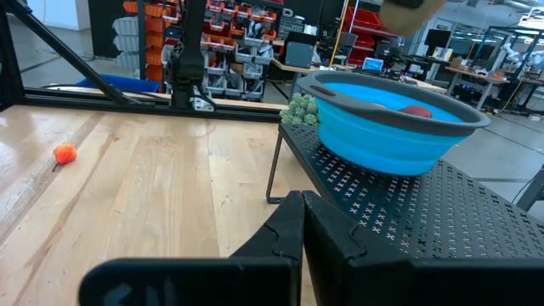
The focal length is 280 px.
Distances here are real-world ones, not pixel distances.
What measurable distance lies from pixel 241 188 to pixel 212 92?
1981 mm

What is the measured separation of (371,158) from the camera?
28.3cm

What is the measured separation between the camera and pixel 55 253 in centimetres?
30.1

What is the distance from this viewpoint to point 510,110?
5.606 meters

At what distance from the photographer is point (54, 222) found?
0.340 m

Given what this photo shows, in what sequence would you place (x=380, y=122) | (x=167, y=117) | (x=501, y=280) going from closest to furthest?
1. (x=501, y=280)
2. (x=380, y=122)
3. (x=167, y=117)

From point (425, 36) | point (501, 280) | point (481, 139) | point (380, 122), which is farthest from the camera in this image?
point (425, 36)

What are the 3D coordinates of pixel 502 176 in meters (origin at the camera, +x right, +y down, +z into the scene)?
(2.549, 0.244, 3.006)

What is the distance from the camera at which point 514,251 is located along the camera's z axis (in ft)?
0.736

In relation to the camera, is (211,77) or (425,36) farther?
(425,36)

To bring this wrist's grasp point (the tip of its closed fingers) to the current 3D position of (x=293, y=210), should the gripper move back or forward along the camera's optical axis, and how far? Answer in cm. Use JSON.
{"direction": "back", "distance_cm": 2.5}

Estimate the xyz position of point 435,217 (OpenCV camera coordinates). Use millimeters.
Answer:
(150, 58, 251)

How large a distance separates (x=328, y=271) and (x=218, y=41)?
2.405 m

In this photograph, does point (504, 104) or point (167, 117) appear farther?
point (504, 104)

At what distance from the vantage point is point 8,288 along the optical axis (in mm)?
261

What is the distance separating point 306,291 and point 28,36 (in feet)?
19.077

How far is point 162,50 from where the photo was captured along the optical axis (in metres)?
2.255

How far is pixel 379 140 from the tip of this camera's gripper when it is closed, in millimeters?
181

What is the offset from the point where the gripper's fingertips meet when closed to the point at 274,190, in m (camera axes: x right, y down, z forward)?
(-0.009, 0.046, 0.379)

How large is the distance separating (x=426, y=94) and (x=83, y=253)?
0.475 m

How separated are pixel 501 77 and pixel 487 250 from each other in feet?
21.489

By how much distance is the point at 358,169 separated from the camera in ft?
1.017

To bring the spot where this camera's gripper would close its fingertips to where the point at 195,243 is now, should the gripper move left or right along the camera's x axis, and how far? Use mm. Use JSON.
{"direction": "left", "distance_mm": 111}

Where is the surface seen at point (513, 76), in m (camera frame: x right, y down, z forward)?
(4.539, -1.476, 5.109)

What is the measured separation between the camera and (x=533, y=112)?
550.0 centimetres

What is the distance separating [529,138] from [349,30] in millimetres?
3640

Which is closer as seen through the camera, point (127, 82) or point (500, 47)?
point (127, 82)
